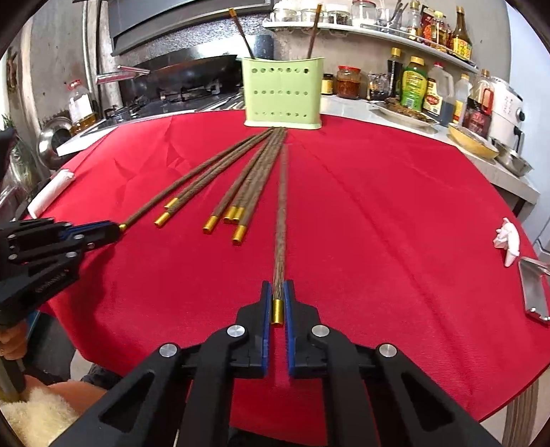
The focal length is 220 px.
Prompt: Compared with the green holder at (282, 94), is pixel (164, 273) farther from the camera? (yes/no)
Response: no

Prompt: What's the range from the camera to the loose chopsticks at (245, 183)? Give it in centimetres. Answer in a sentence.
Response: From where the picture was taken, the loose chopsticks at (245, 183) is about 21.8cm away.

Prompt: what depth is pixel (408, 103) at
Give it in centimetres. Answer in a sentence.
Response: The camera sees pixel (408, 103) at a depth of 63.2cm.

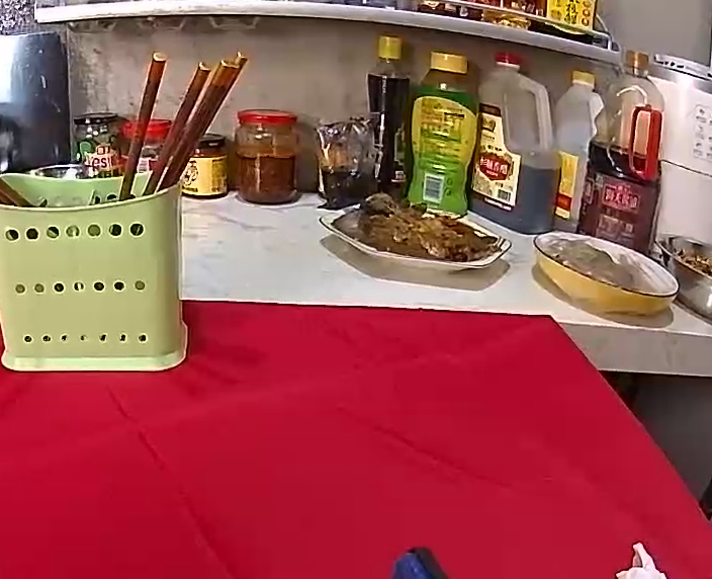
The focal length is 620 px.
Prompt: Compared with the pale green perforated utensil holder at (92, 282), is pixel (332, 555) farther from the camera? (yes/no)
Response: no

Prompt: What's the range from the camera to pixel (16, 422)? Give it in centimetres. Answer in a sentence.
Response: From where the picture was taken, pixel (16, 422) is about 35.3cm away.

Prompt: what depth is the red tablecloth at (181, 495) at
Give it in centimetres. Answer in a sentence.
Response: The camera sees the red tablecloth at (181, 495) at a depth of 32.0cm.

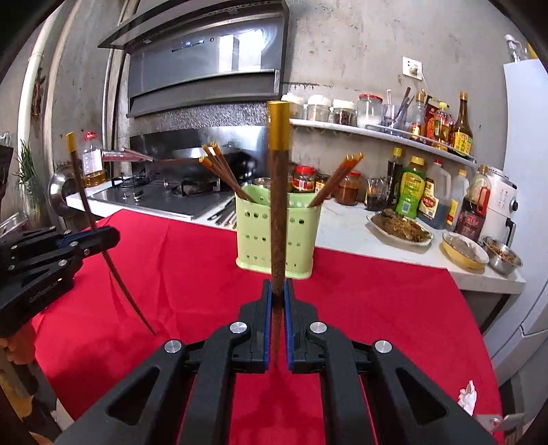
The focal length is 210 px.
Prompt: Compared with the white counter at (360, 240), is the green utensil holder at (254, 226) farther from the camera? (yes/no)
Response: no

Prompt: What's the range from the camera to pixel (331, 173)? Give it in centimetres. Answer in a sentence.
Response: From where the picture was taken, pixel (331, 173) is about 80.7cm away.

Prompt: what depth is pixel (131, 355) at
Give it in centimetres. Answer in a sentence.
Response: The camera sees pixel (131, 355) at a depth of 19.0cm.

